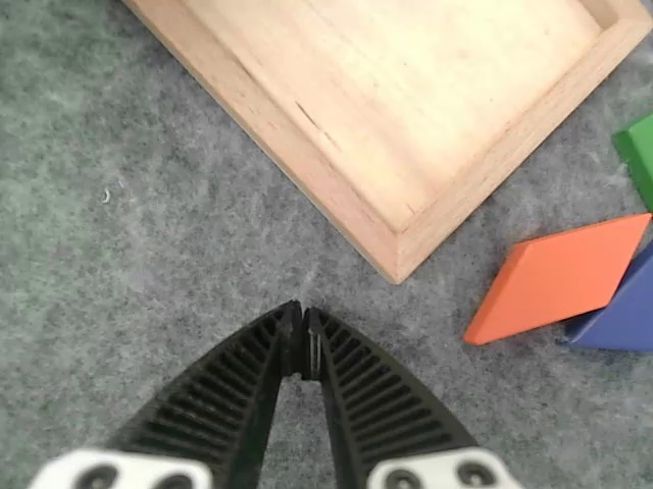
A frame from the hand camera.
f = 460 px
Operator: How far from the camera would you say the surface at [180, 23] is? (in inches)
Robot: Maybe 5.0 in.
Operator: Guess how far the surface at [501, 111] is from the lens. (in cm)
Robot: The camera is 14.9 cm from the surface at [501, 111].
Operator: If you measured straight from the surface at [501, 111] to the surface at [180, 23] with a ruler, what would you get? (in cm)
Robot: It's about 10.0 cm.
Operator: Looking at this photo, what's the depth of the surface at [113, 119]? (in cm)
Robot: Depth: 13.2 cm.
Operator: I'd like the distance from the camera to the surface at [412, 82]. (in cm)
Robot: Maybe 14.5 cm.
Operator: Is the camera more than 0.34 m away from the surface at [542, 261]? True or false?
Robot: False.
